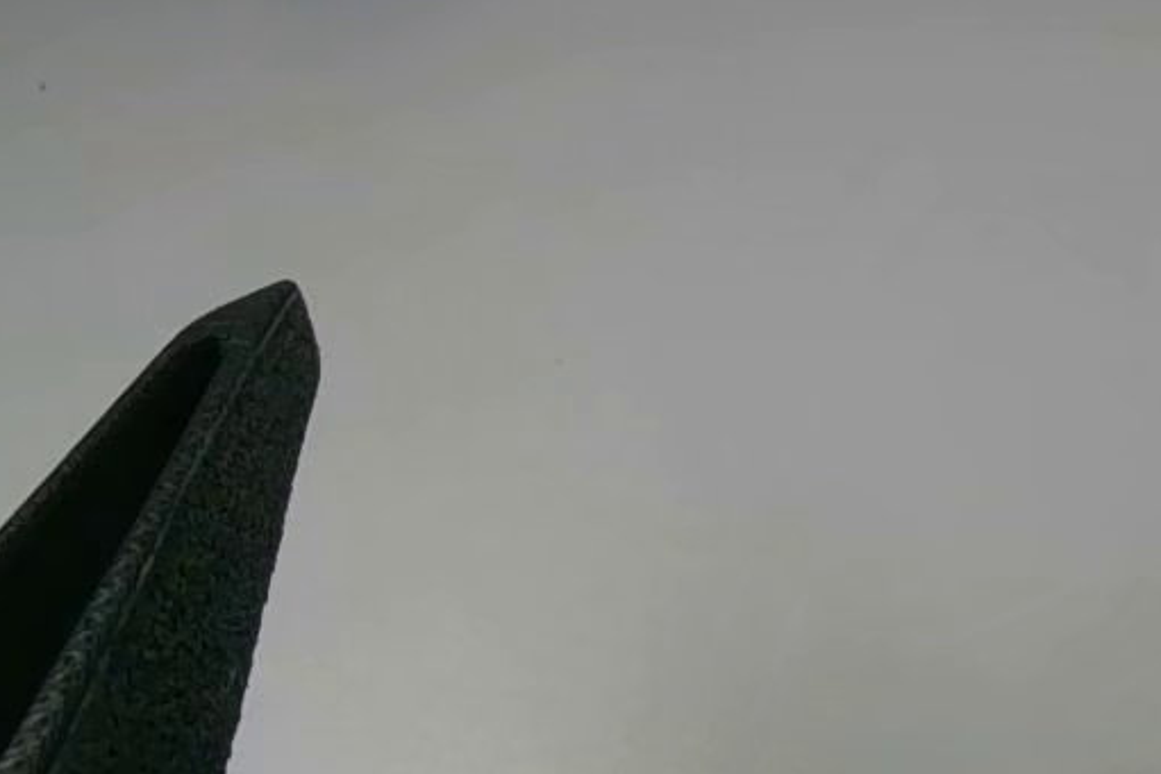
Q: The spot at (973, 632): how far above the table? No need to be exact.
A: 0 cm
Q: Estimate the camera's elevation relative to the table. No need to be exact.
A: 21 cm
